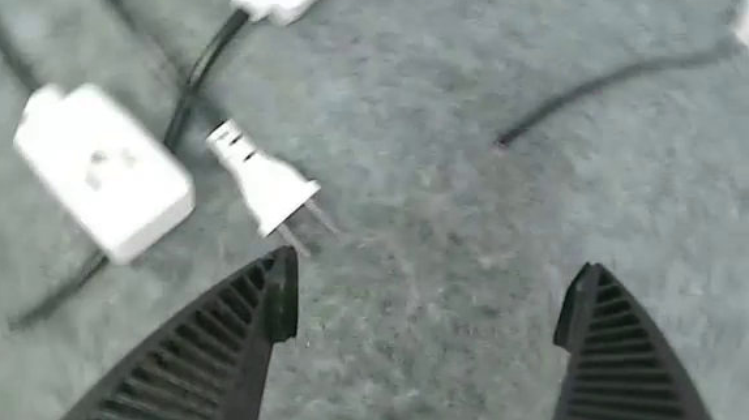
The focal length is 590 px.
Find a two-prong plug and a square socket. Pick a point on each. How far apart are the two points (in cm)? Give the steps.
Two-prong plug: pixel (264, 184), depth ~ 19.8 cm
Square socket: pixel (103, 172), depth ~ 17.1 cm
Difference in the image plane ~ 4.3 cm
Depth difference = 19.8 - 17.1 = 2.7 cm
Total distance = sqrt(difference in the image plane**2 + depth difference**2) = sqrt(4.3**2 + 2.7**2) = 5.1 cm
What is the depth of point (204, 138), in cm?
20.7
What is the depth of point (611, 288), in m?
0.112
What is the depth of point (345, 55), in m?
0.230
